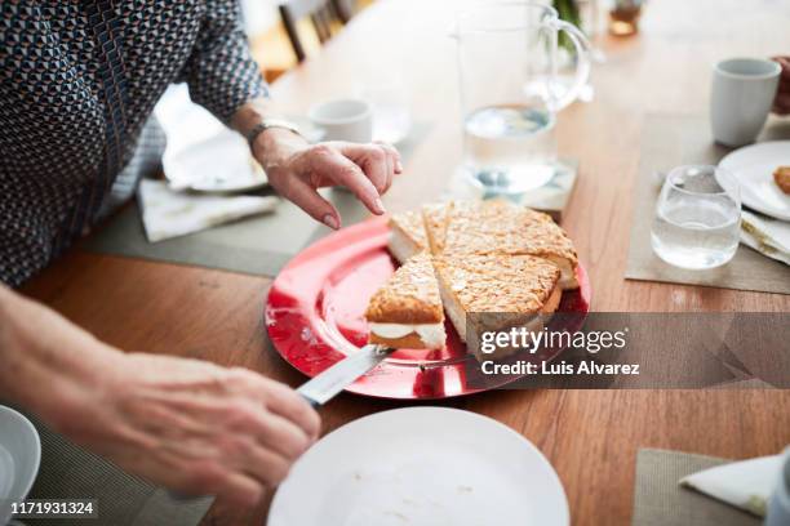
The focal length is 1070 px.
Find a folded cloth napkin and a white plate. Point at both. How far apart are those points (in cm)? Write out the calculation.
Folded cloth napkin: at (192, 210), depth ≈ 133.6 cm
White plate: at (214, 165), depth ≈ 142.9 cm
Offset across the image ≈ 6.6 cm
Depth offset = 142.9 - 133.6 = 9.3 cm
Distance = sqrt(offset across the image^2 + depth offset^2) = sqrt(6.6^2 + 9.3^2) = 11.4 cm
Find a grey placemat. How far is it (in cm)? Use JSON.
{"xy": [243, 235], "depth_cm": 129.5}
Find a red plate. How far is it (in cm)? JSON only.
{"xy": [341, 324], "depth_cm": 111.4}
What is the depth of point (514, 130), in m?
1.290
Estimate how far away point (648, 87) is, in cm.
153.7
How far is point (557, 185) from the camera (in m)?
1.287
